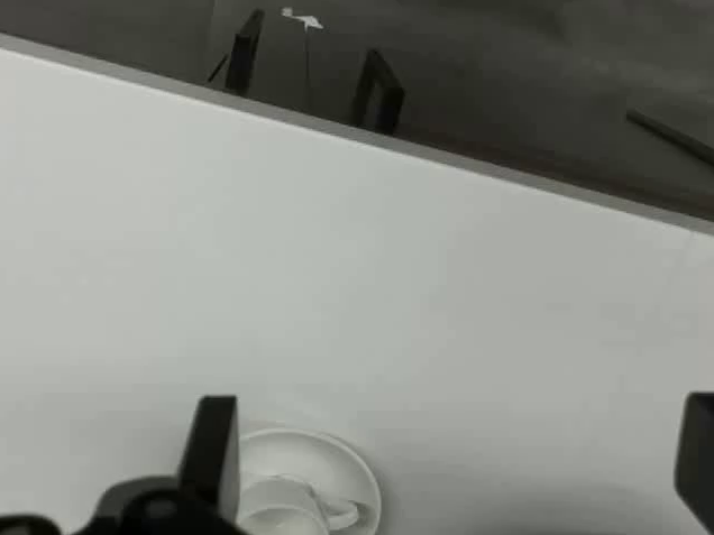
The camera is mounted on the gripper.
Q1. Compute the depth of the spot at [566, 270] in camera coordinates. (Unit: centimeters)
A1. 48.3 centimeters

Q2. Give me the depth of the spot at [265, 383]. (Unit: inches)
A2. 19.7 inches

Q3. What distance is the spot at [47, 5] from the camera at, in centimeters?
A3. 127.1 centimeters

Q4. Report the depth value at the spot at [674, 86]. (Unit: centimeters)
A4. 136.3 centimeters

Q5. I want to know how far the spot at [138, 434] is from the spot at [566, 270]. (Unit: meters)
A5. 0.281 meters

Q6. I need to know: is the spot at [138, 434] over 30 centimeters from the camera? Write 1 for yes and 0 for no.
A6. 1

